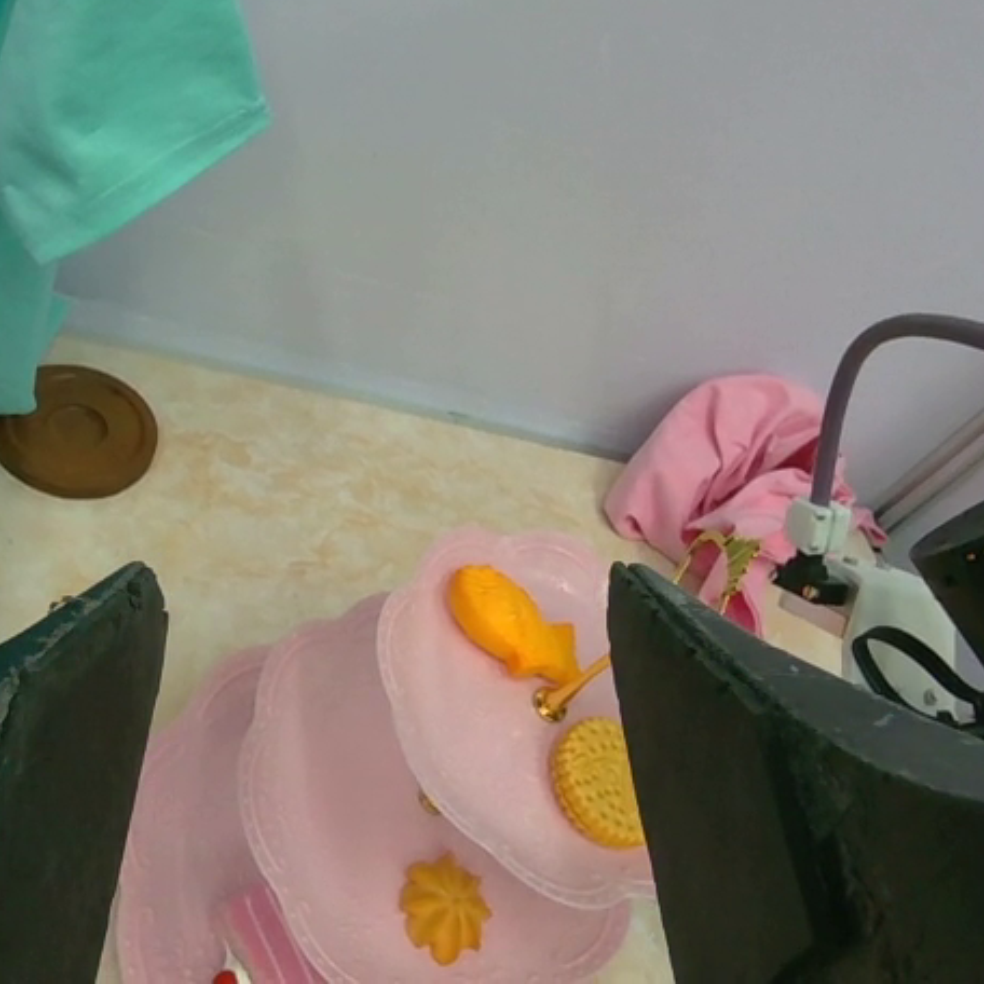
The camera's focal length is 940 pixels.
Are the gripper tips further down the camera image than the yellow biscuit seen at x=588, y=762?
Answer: No.
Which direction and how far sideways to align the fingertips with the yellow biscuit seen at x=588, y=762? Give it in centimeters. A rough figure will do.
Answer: Looks like 8 cm right.
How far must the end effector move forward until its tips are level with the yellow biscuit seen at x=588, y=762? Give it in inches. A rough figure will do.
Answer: Looks like 2 in.
